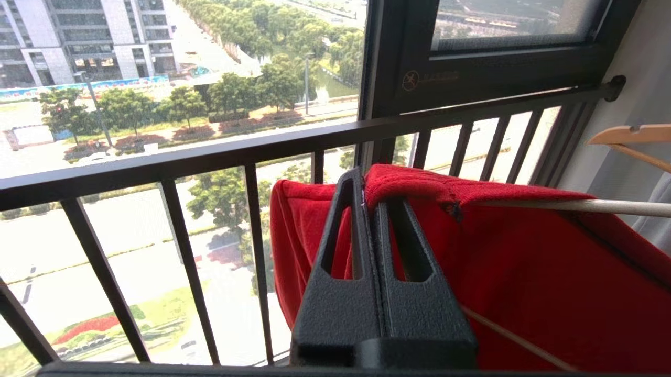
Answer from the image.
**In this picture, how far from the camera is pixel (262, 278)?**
That's 0.736 m.

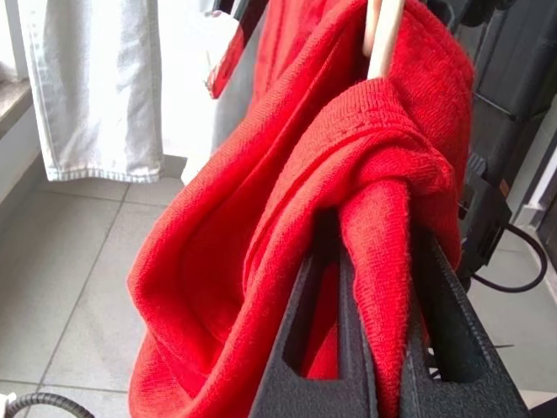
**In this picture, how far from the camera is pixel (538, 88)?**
That's 0.432 m.

